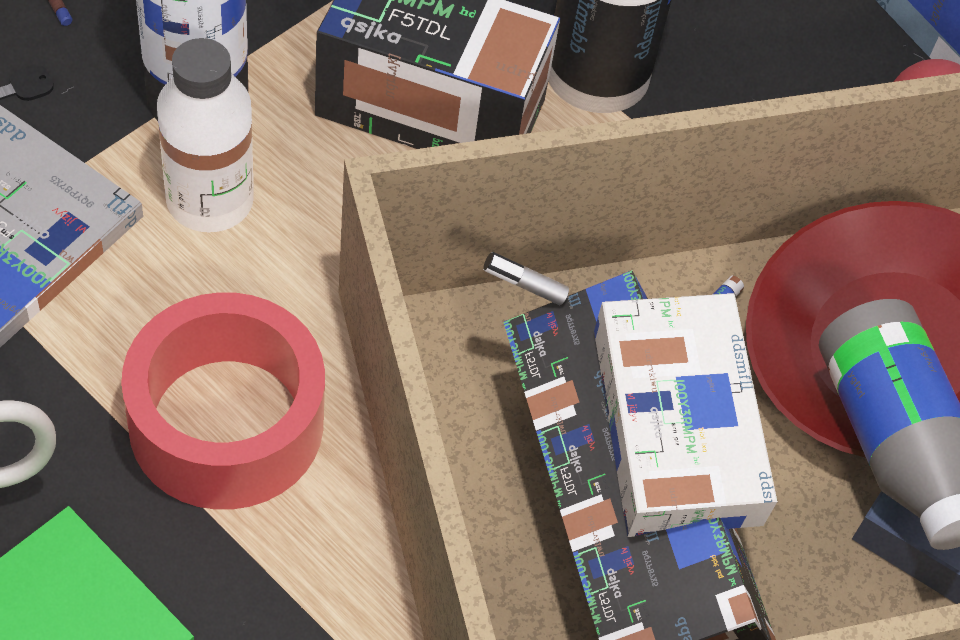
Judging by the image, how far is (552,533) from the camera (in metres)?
0.908

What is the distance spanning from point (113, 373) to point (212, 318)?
7.0 cm

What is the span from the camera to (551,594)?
0.890m

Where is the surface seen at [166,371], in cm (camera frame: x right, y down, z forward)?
(-16.4, 2.7, 92.3)

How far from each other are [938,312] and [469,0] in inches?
12.41

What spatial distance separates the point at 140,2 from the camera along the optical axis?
3.135ft

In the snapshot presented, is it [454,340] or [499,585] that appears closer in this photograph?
[499,585]

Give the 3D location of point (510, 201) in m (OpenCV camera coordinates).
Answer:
(0.016, -0.062, 0.927)

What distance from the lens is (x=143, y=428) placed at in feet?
2.850

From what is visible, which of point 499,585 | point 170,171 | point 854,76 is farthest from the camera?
point 854,76

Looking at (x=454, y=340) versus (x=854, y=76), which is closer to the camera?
(x=454, y=340)

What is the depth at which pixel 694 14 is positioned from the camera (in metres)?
1.119

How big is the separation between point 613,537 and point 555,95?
1.123ft

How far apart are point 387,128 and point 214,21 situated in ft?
0.422

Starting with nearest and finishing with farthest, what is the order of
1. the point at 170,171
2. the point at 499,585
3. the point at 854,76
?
the point at 499,585 → the point at 170,171 → the point at 854,76

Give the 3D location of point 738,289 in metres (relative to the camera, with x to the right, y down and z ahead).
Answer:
(0.145, -0.017, 0.992)

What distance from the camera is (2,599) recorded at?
860 mm

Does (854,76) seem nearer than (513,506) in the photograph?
No

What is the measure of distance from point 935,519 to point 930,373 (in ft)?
0.249

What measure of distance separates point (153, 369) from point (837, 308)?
0.373 m

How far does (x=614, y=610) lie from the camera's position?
811 millimetres

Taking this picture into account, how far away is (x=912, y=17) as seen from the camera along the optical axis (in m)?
1.114

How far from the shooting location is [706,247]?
1.015m
